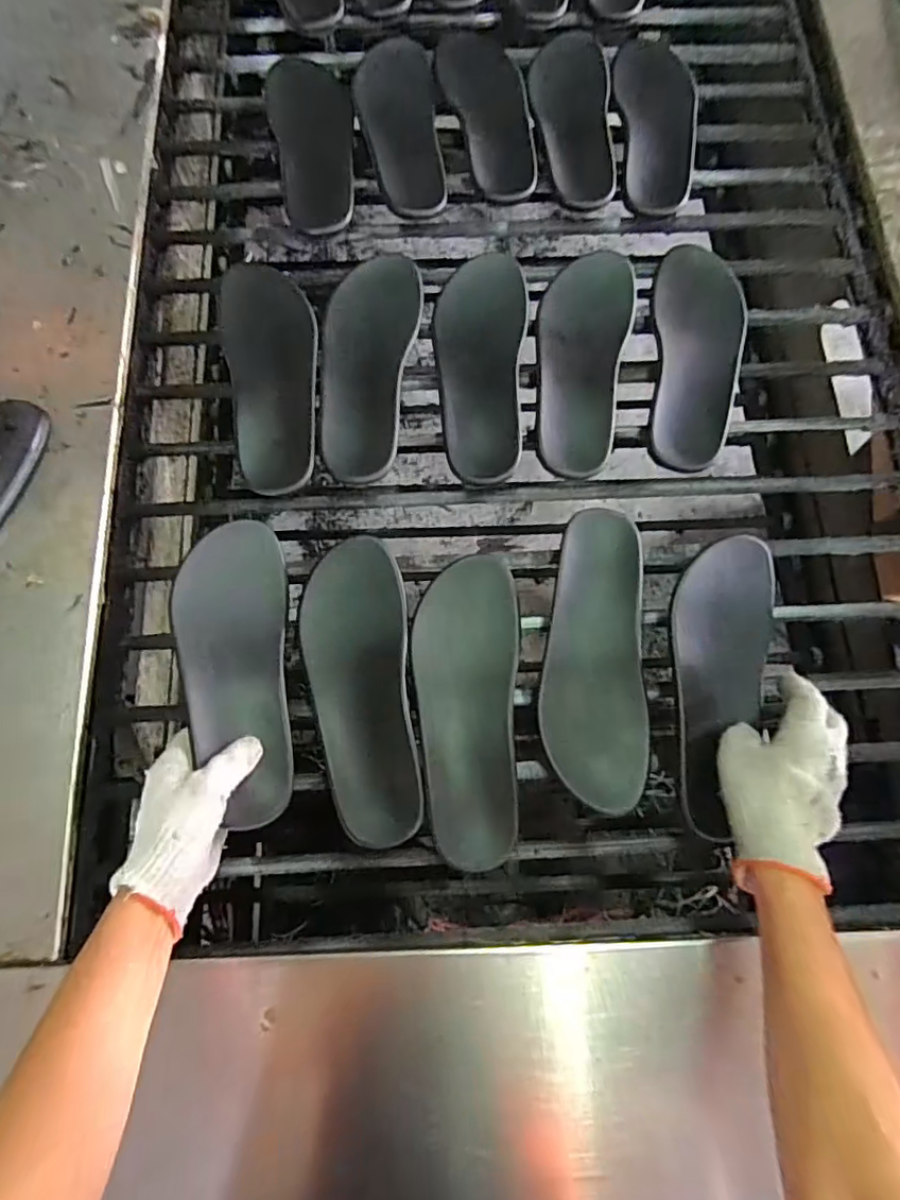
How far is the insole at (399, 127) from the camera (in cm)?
68.0
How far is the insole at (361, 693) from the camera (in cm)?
51.1
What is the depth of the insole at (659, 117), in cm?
70.3
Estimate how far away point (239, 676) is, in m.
0.487
